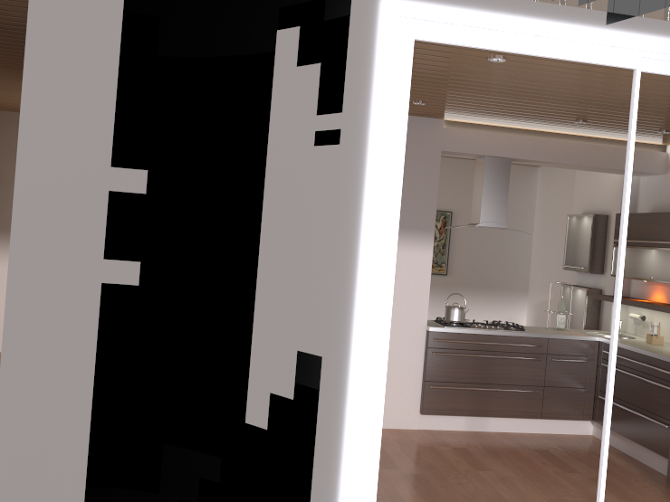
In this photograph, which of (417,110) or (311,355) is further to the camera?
(417,110)

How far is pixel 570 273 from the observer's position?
8682 mm

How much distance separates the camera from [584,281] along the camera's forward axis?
8348mm

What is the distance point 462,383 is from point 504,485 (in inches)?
58.5

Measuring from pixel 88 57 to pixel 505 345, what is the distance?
482 centimetres

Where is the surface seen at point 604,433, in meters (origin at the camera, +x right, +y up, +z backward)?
(1.21, -0.82, -3.55)

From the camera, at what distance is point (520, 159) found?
23.2 ft

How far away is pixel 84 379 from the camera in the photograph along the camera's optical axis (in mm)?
3158

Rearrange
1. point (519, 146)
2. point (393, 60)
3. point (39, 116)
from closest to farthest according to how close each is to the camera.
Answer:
point (39, 116) → point (393, 60) → point (519, 146)

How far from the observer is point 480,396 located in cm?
695

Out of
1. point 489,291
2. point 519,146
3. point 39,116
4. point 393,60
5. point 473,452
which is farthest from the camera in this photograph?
point 489,291

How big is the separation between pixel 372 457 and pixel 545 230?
22.8ft

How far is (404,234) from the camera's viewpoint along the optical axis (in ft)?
22.6

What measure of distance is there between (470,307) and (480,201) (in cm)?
322

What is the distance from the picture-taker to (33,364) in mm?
3126

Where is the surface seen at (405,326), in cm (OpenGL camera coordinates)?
(61, -66, -690)

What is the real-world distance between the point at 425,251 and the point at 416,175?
660 mm

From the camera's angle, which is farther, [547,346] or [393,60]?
[547,346]

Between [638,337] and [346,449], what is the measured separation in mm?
4867

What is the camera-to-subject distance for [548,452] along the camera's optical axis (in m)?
6.48

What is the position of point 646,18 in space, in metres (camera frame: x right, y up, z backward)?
(1.37, 1.03, -3.47)

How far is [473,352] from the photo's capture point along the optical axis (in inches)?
273

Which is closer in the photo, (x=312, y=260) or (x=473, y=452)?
(x=312, y=260)
